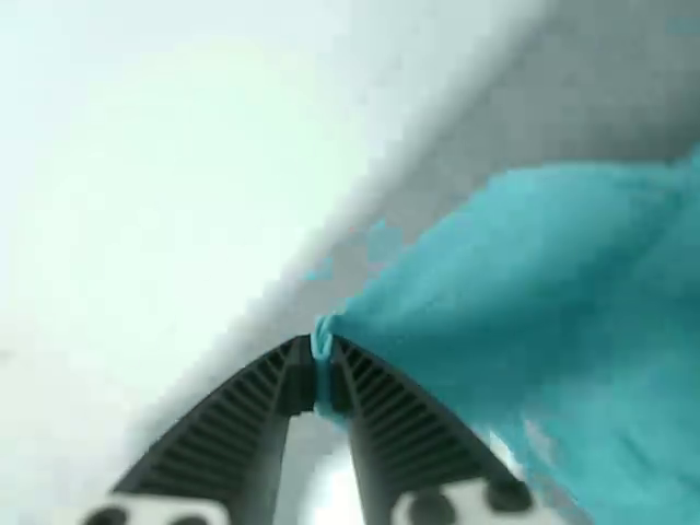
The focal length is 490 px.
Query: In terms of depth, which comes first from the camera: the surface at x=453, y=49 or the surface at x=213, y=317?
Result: the surface at x=453, y=49
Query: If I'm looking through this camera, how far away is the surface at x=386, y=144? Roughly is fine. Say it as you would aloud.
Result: forty-seven centimetres
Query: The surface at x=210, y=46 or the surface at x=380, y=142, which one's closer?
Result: the surface at x=210, y=46
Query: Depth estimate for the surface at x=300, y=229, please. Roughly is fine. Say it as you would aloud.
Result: fifty centimetres
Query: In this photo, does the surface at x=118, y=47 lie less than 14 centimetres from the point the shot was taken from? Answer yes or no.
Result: no
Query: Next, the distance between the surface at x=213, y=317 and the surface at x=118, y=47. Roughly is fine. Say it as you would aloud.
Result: twenty-nine centimetres
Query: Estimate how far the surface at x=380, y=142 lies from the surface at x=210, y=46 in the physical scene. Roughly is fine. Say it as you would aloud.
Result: eighteen centimetres
